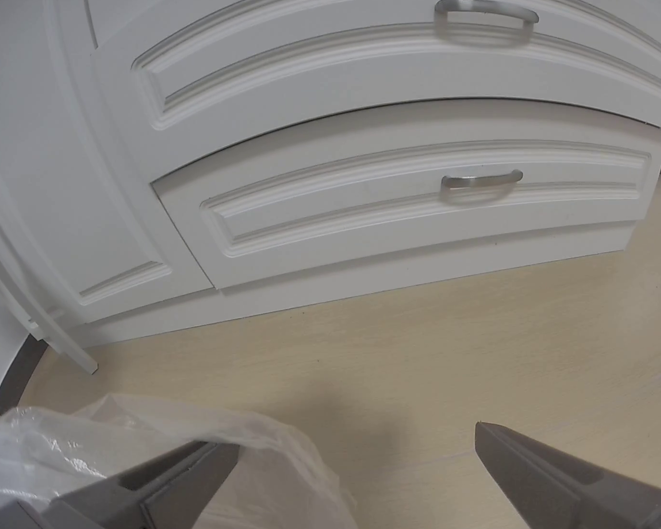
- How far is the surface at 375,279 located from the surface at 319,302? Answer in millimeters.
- 99 millimeters
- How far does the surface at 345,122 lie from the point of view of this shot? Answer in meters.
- 0.244 meters
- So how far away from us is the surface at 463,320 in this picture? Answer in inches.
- 12.2 inches
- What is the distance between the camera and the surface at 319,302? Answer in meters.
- 0.406 meters
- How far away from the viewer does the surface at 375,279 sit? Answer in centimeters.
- 37.8 centimeters
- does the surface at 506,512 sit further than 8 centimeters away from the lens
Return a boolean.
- true
